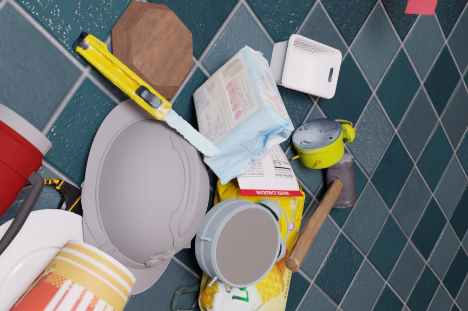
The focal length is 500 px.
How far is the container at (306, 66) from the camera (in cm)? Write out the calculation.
Edge pixels: (271, 55), (339, 74)
Actual size ≈ 11.5 cm
Size in the image = sqrt((339 - 271)^2 + (74 - 55)^2) = 71 px
Depth = focal length * actual size / size in the image = 500 * 11.5 / 71 = 81.0 cm
